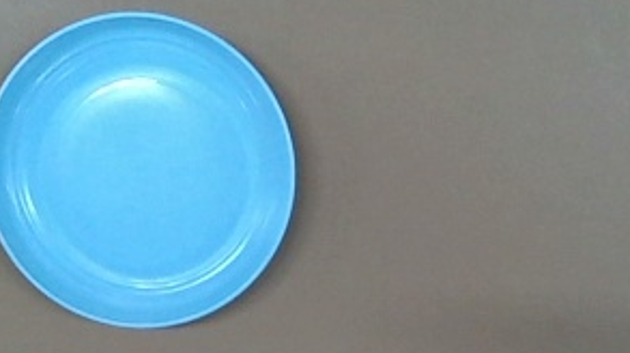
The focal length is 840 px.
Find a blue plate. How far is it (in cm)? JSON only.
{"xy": [136, 145], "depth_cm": 54.0}
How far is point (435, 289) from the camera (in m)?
0.562
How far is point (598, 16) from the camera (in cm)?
52.3
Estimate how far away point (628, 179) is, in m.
0.544
